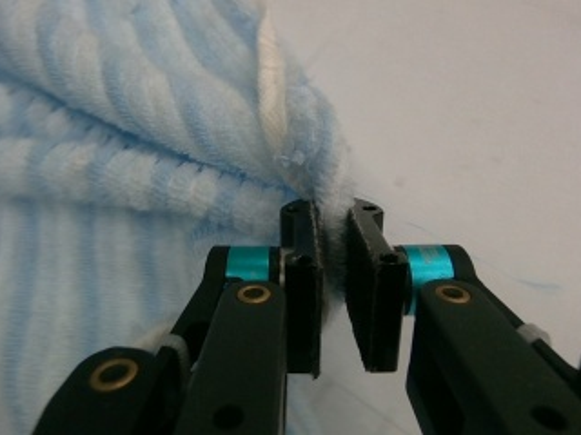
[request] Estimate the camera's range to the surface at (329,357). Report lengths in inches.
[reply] approximately 4.6 in
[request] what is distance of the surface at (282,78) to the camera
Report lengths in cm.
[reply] approximately 14.0 cm
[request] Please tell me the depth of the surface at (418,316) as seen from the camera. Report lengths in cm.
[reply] approximately 7.0 cm
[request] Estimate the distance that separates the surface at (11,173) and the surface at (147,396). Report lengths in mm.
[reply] approximately 100 mm
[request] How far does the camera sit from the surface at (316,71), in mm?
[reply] approximately 167 mm
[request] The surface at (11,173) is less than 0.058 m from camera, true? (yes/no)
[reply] no
